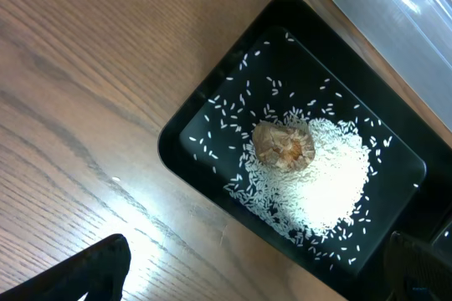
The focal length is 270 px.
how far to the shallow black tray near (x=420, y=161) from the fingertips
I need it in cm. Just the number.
29.4
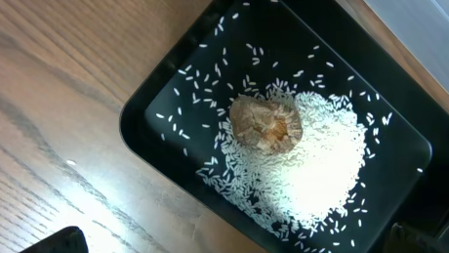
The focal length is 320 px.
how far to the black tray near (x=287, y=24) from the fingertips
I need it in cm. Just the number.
23.1
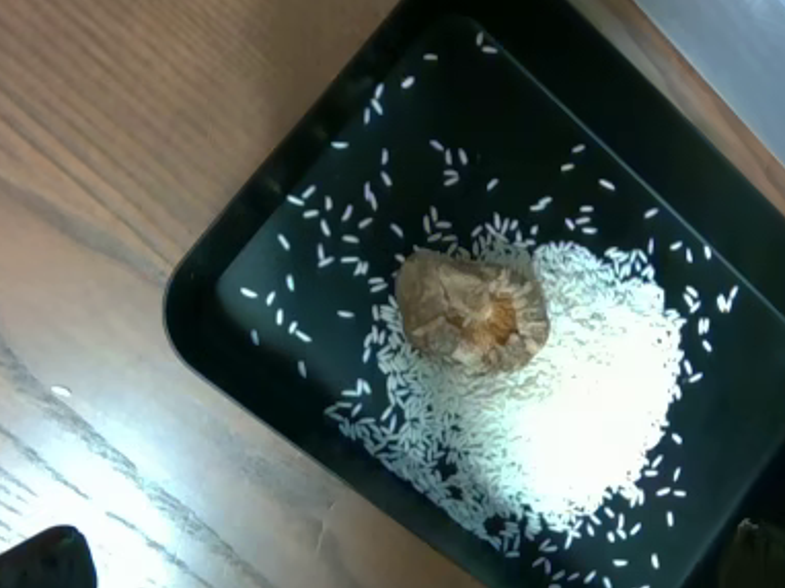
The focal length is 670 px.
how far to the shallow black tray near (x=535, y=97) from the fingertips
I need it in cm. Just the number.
23.2
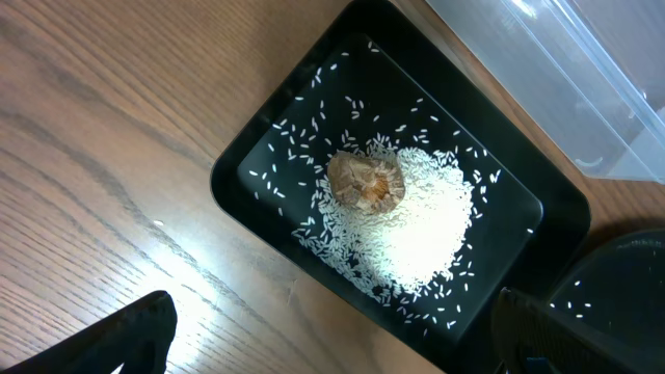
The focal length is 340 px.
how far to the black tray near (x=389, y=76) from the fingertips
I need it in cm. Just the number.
23.1
